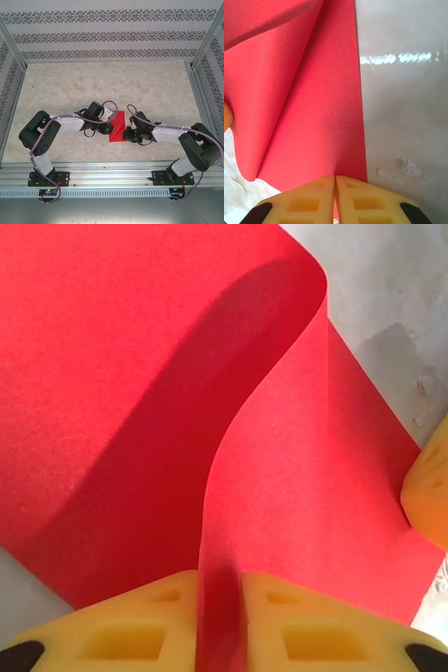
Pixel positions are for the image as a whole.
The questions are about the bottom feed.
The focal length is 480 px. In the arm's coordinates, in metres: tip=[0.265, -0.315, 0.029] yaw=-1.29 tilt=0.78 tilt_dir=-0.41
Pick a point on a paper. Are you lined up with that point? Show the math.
Paper: pixel (24, 307)
Spot straight below the gripper: (224, 593)
Offset right in the image ≈ -0.038 m
Offset up in the image ≈ 0.056 m
Image right, in the arm's axes = (cos(yaw), sin(yaw)) = (cos(-1.29), sin(-1.29)) = (0.277, -0.961)
Image up, in the arm's axes = (-sin(yaw), cos(yaw)) = (0.961, 0.277)
Move = offset right * image right + offset up * image up = -0.038 * (0.277, -0.961) + 0.056 * (0.961, 0.277) = (0.043, 0.052) m
Goal = tip + move = (0.265, -0.315) + (0.043, 0.052) = (0.308, -0.263) m
Distance to move = sqrt(0.043^2 + 0.052^2) = 0.067 m
Lined up (within 0.02 m)? 0.067 >= 0.02, so no
